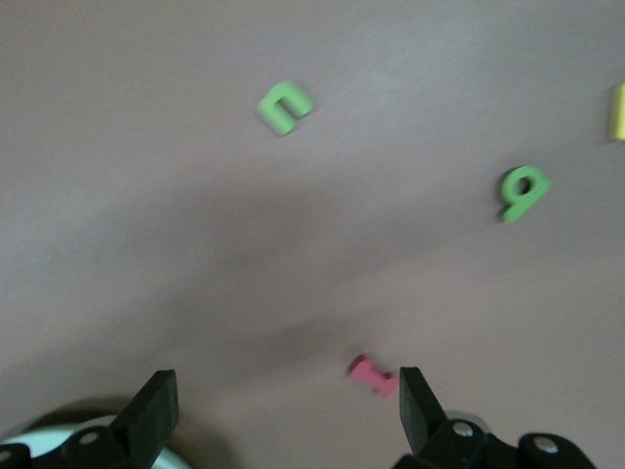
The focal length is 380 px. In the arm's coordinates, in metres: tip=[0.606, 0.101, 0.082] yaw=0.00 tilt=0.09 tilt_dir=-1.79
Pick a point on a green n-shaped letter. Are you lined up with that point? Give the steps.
Green n-shaped letter: at (285, 97)
Where the gripper would land: (299, 299)
Error right in the image ~ -0.005 m
Error up in the image ~ 0.126 m
Image right, in the arm's axes = (cos(yaw), sin(yaw)) = (cos(0.00), sin(0.00)) = (1.000, 0.000)
Image up, in the arm's axes = (-sin(yaw), cos(yaw)) = (0.000, 1.000)
Move = error right * image right + error up * image up = -0.005 * (1.000, 0.000) + 0.126 * (0.000, 1.000) = (-0.005, 0.126) m
Target = tip + move = (0.606, 0.101) + (-0.005, 0.126) = (0.601, 0.227) m
Length of the move = sqrt((-0.005)**2 + 0.126**2) = 0.126 m
Lined up (within 0.02 m)? 0.126 >= 0.02, so no
